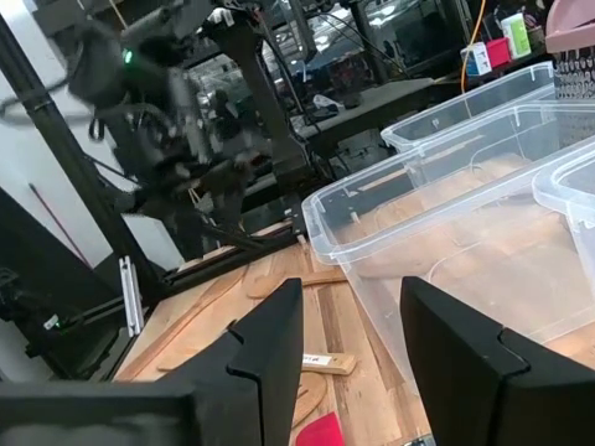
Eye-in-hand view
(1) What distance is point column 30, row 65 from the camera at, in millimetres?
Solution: 669 millimetres.
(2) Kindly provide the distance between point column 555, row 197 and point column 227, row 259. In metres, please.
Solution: They're about 0.711 metres apart.
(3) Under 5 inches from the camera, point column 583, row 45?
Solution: Nope
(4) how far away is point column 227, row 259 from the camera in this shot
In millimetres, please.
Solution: Approximately 845 millimetres.
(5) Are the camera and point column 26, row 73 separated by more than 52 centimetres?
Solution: Yep
